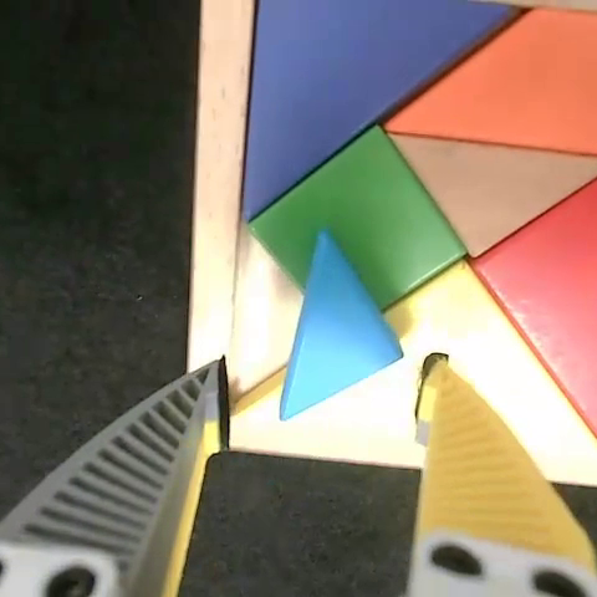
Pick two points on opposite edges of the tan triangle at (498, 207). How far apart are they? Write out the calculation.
Real size ≈ 2.2 cm
Edges: (494, 244), (505, 146)
Apparent size = √((505 - 494)² + (244 - 146)²) = 99 px
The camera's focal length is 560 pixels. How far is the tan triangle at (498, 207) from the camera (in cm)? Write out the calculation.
Distance from the camera = focal length × real size / apparent size = 560 × 2.2 / 99 = 12.4 cm
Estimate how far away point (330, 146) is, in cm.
12.3
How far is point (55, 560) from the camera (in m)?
0.072
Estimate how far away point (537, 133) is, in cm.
12.0
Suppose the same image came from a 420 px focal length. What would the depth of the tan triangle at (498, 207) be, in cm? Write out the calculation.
Distance from the camera = focal length × real size / apparent size = 420 × 2.2 / 99 = 9.3 cm
